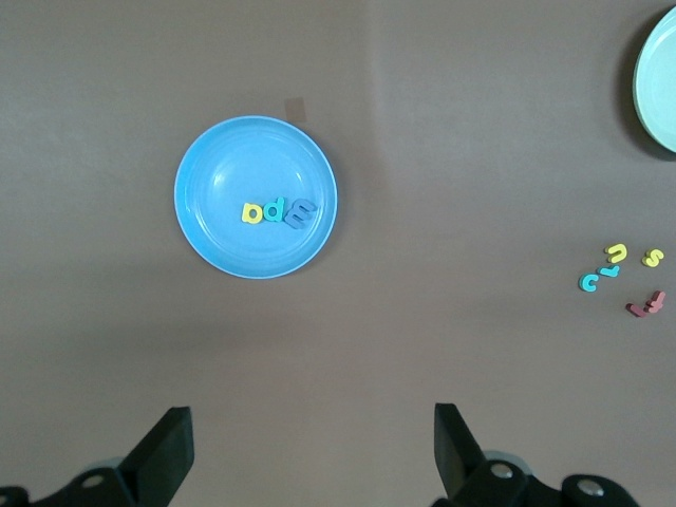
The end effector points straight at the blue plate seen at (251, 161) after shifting 0.10 m left and 0.15 m up.
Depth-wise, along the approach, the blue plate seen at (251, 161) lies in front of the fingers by 0.36 m.
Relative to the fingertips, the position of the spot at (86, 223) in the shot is higher.
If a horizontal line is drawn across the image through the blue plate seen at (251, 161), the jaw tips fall below it.
